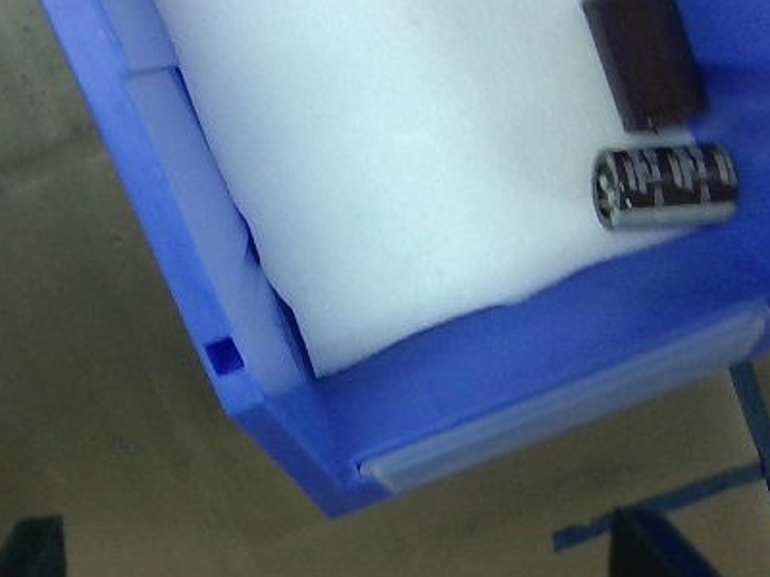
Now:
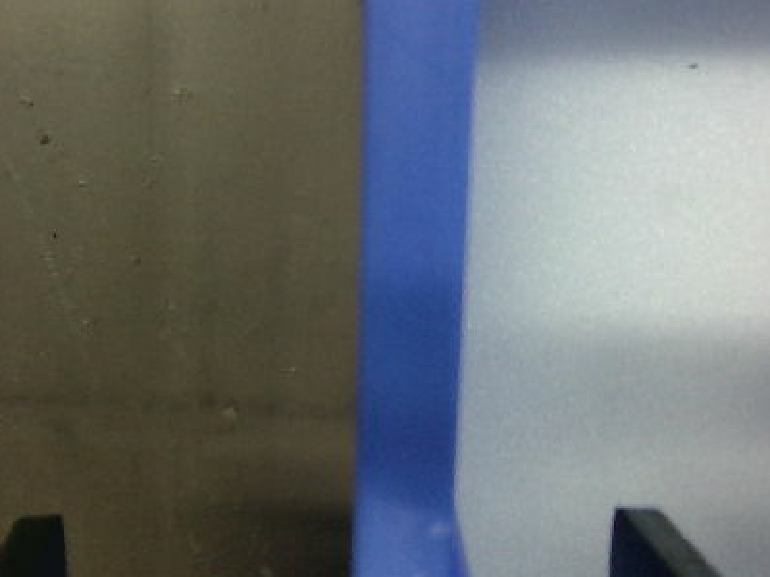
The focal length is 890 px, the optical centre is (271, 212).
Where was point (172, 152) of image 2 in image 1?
out of view
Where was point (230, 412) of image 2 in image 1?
[93, 131]
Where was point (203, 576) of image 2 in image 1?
[128, 251]
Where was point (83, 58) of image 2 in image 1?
out of view
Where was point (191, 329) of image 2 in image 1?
[44, 87]
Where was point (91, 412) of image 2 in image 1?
[9, 172]
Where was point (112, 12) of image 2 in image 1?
out of view
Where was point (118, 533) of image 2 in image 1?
[63, 247]
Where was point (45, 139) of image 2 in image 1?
out of view
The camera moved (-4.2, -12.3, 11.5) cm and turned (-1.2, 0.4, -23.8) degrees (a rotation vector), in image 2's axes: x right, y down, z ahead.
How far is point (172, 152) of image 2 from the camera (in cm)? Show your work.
Same point in image 1: out of view, so can't triangulate
Estimated depth ≈ 23.4 cm
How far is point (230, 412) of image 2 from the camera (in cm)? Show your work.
Same point in image 1: (93, 131)
Lens distortion: small
Corrected for the turn = (93, 131) rotated by (1.2, -0.4, 23.8) degrees = (138, 46)
Parallax in y = 46 - 412 = -366 px
Pixels from centre = 46 - 212 = -166 px
Depth = (focal length · move down - pixels from centre · move ahead) / parallax = (890 · (-12.3) - (-166) · 11.5) / (-366) = (-10947 - (-1909)) / (-366) = -9038 / (-366) = 24.7 cm
